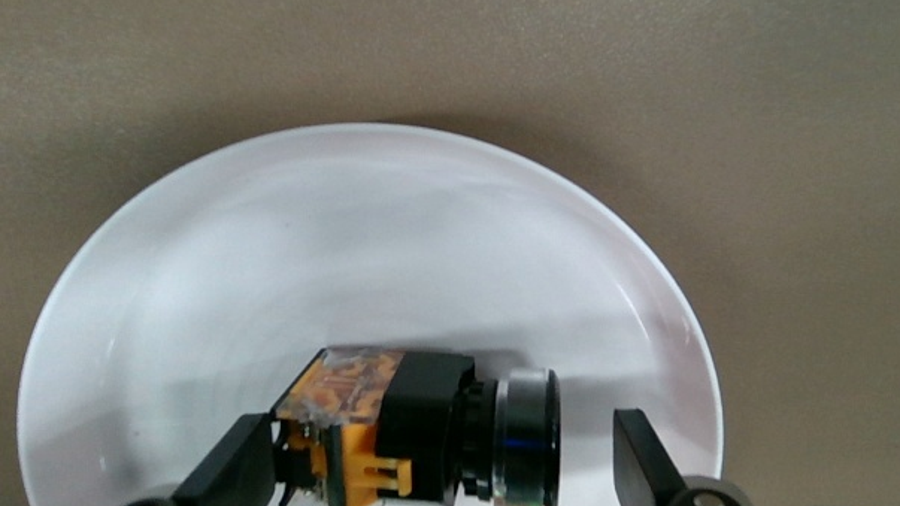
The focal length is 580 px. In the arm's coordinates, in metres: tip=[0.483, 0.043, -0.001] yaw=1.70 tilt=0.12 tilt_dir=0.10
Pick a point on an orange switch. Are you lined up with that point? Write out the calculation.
Orange switch: at (403, 433)
Spot straight below the gripper: (442, 421)
Error right in the image ≈ -0.006 m
Error up in the image ≈ 0.016 m, after correcting for the viewing angle (in raw pixels, the point is below the landing spot)
Image right, in the arm's axes = (cos(yaw), sin(yaw)) = (cos(1.70), sin(1.70)) = (-0.129, 0.992)
Image up, in the arm's axes = (-sin(yaw), cos(yaw)) = (-0.992, -0.129)
Move = error right * image right + error up * image up = -0.006 * (-0.129, 0.992) + 0.016 * (-0.992, -0.129) = (-0.015, -0.008) m
New position = tip + move = (0.483, 0.043) + (-0.015, -0.008) = (0.468, 0.035) m
Length of the move = sqrt((-0.015)^2 + (-0.008)^2) = 0.017 m
Lined up (within 0.02 m)? 0.017 < 0.02, so yes
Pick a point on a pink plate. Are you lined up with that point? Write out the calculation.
Pink plate: at (372, 238)
Spot straight below the gripper: (442, 421)
Error right in the image ≈ -0.017 m
Error up in the image ≈ 0.053 m
Image right, in the arm's axes = (cos(yaw), sin(yaw)) = (cos(1.70), sin(1.70)) = (-0.129, 0.992)
Image up, in the arm's axes = (-sin(yaw), cos(yaw)) = (-0.992, -0.129)
Move = error right * image right + error up * image up = -0.017 * (-0.129, 0.992) + 0.053 * (-0.992, -0.129) = (-0.050, -0.024) m
New position = tip + move = (0.483, 0.043) + (-0.050, -0.024) = (0.433, 0.019) m
Length of the move = sqrt((-0.050)^2 + (-0.024)^2) = 0.055 m
Lined up (within 0.02 m)? 0.055 >= 0.02, so no
